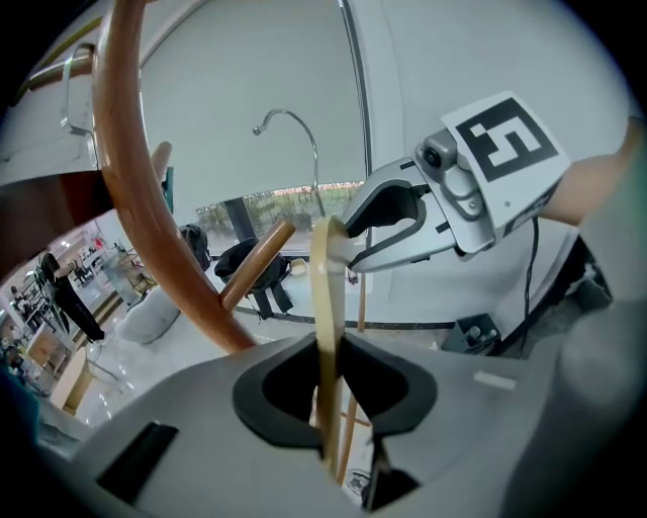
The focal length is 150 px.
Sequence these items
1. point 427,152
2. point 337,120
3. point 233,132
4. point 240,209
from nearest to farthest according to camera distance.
point 427,152 < point 337,120 < point 233,132 < point 240,209

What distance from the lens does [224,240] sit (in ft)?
4.222

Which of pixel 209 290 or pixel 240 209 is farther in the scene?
pixel 240 209

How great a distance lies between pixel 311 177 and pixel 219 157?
0.607 m

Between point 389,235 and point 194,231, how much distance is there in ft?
5.181

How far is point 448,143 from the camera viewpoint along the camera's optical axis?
76mm

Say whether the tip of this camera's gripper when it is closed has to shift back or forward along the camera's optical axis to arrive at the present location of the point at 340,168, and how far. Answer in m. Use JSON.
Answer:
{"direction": "forward", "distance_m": 0.574}

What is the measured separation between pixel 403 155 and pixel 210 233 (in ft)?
5.318

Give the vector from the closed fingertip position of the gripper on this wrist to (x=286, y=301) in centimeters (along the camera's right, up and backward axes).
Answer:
(-25.0, -22.6, -81.2)

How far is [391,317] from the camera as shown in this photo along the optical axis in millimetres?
918

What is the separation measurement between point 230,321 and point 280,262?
802 mm

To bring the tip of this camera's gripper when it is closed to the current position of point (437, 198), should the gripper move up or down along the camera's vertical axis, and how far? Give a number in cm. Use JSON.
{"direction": "up", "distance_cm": 10.2}

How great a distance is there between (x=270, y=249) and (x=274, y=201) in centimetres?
102.2

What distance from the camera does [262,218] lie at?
110.9 centimetres

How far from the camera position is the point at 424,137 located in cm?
38.1

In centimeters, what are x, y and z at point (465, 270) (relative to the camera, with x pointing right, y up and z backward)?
(71.6, -6.7, -61.7)

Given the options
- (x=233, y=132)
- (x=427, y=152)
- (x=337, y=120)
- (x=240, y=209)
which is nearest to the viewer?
(x=427, y=152)

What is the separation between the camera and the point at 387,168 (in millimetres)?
137

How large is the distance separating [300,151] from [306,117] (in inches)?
6.49

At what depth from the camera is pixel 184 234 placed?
1.128 meters

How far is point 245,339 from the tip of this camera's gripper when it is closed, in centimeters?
9.1

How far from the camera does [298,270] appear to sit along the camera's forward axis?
1.031 meters

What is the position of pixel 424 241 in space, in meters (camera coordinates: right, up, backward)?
(0.080, 0.013, -0.110)

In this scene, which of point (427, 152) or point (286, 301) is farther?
point (286, 301)

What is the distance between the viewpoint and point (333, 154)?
2.134 feet

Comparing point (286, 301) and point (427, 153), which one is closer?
point (427, 153)

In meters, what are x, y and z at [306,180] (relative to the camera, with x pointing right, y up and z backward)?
(-0.097, 0.405, -0.750)
